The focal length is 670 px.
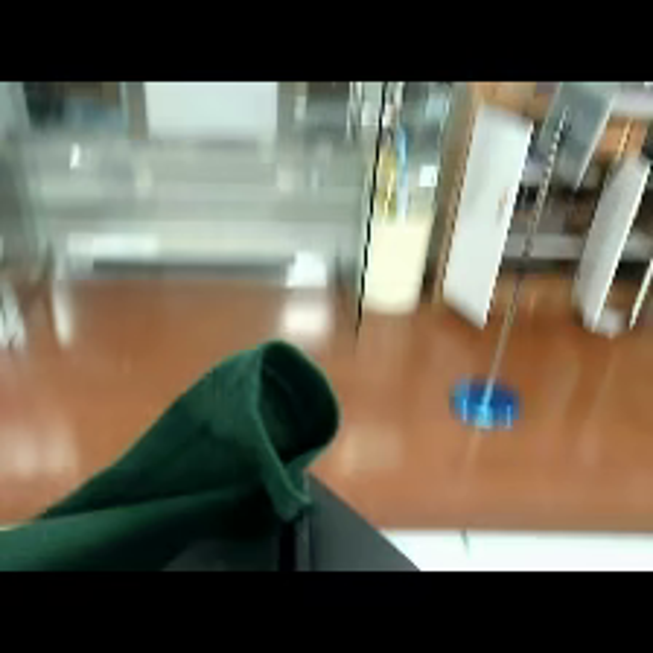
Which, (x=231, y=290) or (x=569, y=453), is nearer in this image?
(x=569, y=453)

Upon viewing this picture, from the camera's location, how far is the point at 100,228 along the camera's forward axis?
1.366 metres

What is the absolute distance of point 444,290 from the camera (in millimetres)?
1327

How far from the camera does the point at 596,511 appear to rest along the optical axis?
87.6 cm

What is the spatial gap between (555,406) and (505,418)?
0.097 m

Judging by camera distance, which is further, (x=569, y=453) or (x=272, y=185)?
(x=272, y=185)

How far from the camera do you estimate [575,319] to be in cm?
128.1

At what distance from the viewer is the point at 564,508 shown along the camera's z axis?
2.881 ft

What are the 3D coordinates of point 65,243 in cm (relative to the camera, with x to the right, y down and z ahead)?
(-45.3, -24.9, 139.1)

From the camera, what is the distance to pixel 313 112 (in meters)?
1.235

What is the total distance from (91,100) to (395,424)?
0.809 meters

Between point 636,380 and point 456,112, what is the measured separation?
1.797 ft

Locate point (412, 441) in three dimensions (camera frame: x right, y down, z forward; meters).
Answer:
(0.188, 0.115, 0.976)

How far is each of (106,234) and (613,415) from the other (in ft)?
3.299

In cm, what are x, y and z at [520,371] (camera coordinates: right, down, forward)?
(40.2, 1.5, 113.5)

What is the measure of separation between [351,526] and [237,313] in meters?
1.118

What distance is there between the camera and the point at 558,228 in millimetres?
1304

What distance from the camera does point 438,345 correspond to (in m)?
1.193

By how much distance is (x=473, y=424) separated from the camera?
101.4 centimetres

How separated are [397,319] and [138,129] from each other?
1.988ft
